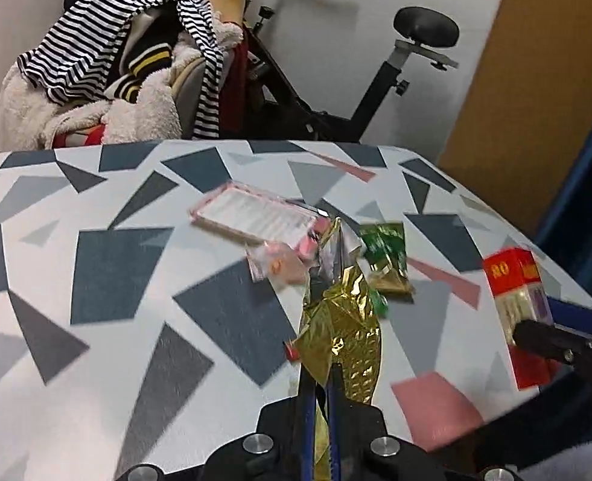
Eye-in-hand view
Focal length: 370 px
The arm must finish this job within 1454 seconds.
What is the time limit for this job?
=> The time limit is 1454 seconds.
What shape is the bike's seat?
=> Rounded oval
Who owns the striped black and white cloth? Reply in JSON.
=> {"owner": null, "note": "can't tell from the photo"}
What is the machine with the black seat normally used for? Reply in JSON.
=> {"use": "indoor cycling exercise"}
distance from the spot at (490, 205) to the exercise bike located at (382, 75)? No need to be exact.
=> 21 in
